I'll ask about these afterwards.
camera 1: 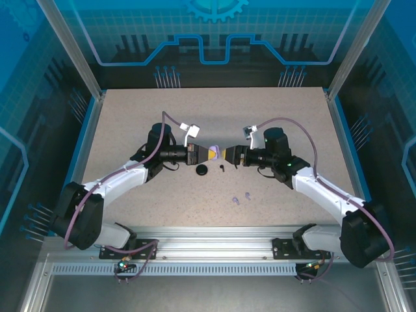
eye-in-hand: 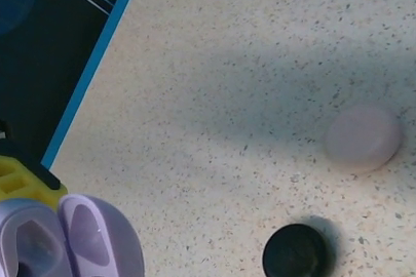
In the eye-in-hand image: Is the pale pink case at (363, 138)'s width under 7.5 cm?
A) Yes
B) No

A) Yes

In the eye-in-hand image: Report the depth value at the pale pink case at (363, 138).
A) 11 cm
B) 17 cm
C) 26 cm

C) 26 cm

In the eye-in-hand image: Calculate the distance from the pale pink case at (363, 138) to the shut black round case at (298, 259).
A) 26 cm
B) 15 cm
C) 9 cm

C) 9 cm

